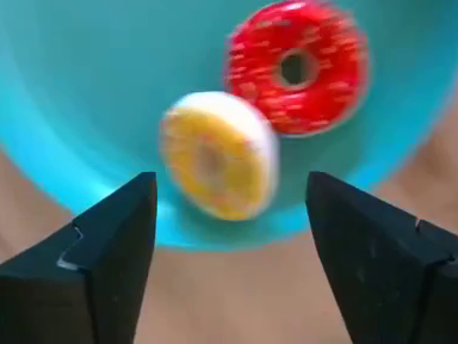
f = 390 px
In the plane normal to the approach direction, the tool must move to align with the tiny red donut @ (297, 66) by 23 mm right and 27 mm up.
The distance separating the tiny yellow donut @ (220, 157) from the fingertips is 26 mm.
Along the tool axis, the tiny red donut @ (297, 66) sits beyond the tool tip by 41 mm.
